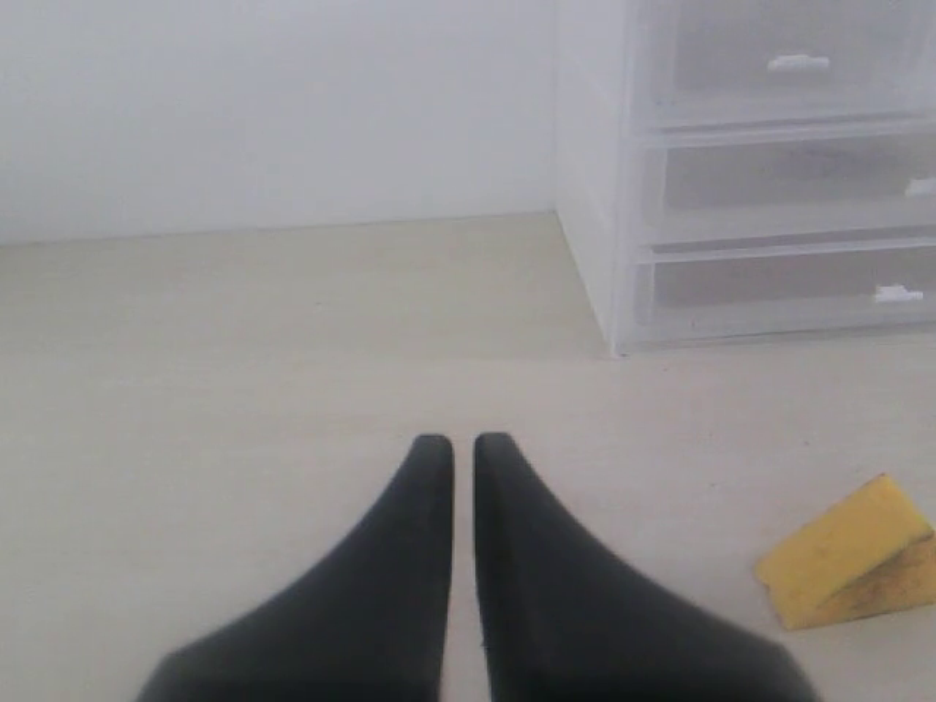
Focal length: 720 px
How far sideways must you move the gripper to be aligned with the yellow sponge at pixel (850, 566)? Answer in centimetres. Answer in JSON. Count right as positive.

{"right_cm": 15.6}

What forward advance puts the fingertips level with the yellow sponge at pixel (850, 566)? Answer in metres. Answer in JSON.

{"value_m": 0.142}

